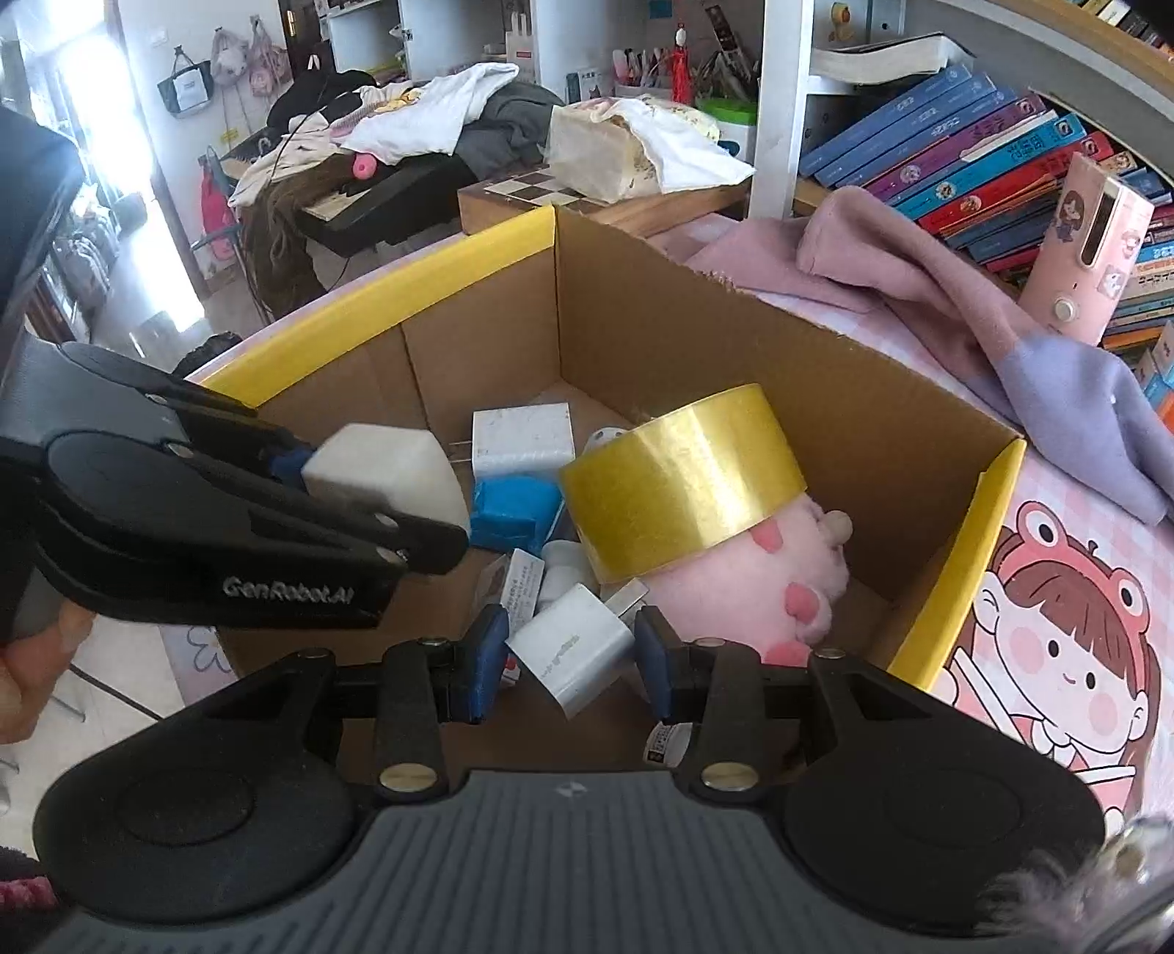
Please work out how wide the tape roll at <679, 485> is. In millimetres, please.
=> about 42 millimetres
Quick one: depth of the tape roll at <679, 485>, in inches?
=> about 6.4 inches
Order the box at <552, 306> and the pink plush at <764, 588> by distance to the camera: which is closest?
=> the pink plush
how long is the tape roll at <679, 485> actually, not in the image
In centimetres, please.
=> about 7.9 centimetres
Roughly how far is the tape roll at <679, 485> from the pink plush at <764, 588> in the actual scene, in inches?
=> about 1.7 inches
